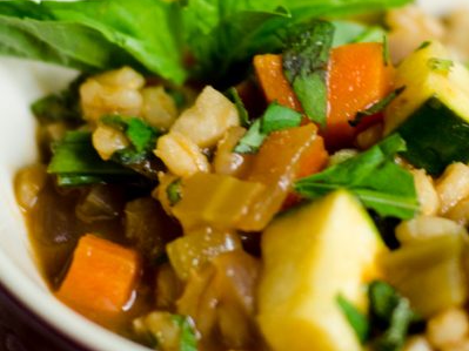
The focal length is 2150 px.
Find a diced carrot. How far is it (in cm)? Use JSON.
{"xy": [342, 87], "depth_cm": 27.7}
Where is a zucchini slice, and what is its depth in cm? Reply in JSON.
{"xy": [315, 288], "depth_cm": 24.3}
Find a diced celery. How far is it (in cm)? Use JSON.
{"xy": [430, 272], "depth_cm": 24.7}
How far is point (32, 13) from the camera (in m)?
0.28
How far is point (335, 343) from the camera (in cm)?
24.0
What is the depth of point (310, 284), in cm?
24.3
